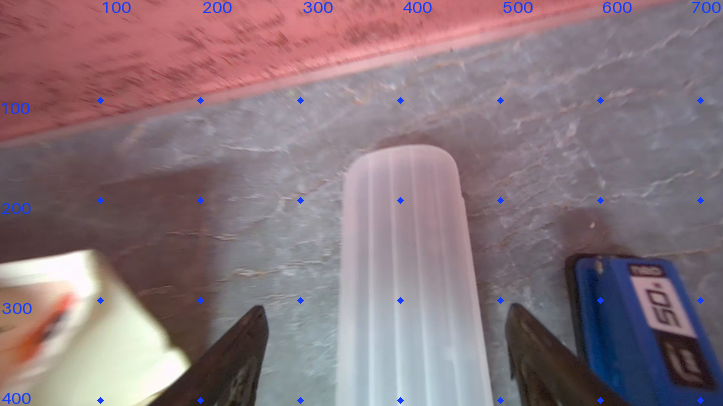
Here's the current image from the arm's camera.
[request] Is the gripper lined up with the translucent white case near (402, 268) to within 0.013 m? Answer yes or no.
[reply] no
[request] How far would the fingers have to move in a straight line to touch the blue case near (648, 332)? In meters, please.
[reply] about 0.101 m
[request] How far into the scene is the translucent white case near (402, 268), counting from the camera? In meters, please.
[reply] about 0.154 m
